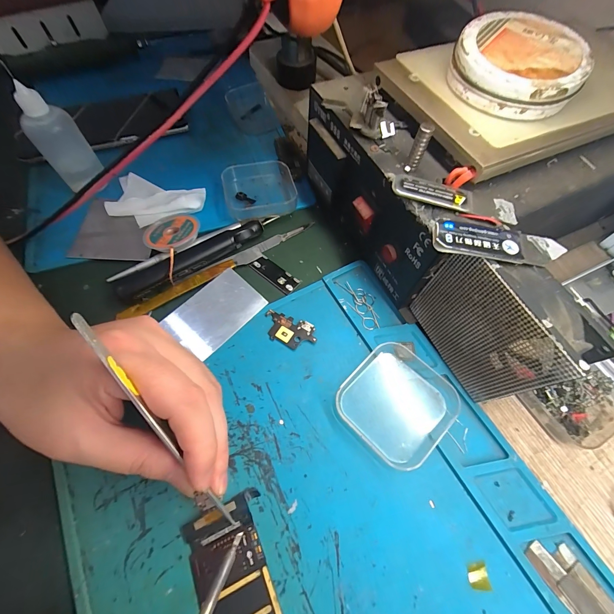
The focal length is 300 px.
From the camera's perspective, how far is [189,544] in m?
0.162

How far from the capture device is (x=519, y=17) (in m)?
0.177

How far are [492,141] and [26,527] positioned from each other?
33.6cm

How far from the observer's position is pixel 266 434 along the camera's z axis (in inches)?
7.47

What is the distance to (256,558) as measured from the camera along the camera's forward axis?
0.160m

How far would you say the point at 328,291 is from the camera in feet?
0.780

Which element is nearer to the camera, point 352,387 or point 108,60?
point 352,387

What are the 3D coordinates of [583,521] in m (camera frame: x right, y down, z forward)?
(0.166, 0.129, 0.178)

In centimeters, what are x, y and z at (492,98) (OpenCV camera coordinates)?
(10.4, -11.7, 16.6)

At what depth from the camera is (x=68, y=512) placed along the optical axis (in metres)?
0.167

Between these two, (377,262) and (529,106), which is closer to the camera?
(529,106)

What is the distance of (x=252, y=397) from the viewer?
19.9 cm

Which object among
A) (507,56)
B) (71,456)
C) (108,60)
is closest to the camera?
(71,456)

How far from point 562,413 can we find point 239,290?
0.239 meters

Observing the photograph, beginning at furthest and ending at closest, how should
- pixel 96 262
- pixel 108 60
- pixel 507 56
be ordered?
pixel 108 60 > pixel 96 262 > pixel 507 56

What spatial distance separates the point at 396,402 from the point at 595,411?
14.1cm

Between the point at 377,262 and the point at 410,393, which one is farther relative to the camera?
the point at 377,262

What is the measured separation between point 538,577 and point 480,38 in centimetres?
30.0

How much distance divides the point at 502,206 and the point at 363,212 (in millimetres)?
81

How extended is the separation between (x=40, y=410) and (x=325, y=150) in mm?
232

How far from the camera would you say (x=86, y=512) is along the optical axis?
0.167 meters

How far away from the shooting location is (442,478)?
0.594ft

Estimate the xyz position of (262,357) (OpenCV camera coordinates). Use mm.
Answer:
(-32, 36, 213)
